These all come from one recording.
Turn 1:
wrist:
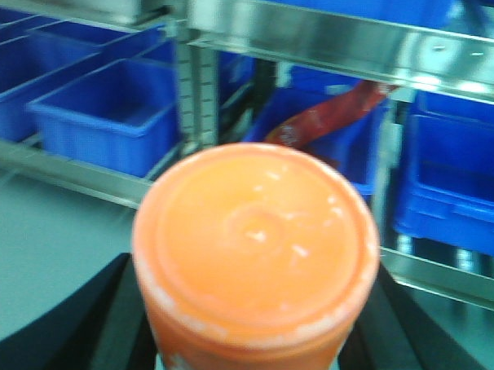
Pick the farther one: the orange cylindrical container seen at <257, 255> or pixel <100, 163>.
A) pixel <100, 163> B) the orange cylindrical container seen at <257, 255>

A)

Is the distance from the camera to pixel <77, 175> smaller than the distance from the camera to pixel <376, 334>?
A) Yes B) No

B)

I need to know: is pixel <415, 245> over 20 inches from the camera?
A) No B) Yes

B)

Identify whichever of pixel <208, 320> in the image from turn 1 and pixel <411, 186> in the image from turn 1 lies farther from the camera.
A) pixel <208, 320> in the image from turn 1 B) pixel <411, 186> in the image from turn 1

B)

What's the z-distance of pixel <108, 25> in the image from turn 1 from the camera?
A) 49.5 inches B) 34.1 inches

B)

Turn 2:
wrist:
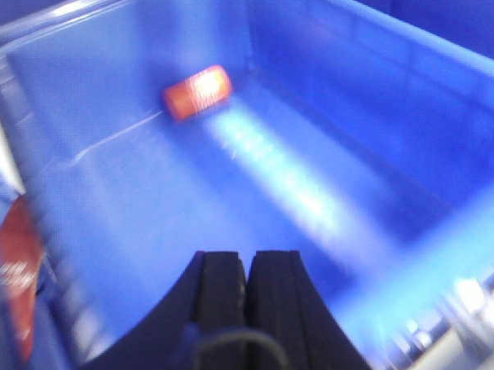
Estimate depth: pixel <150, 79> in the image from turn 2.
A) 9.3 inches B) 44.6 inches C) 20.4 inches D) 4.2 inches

C)

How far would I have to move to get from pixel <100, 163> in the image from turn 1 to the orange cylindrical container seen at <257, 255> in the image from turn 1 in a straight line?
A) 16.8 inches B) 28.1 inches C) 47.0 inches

C)

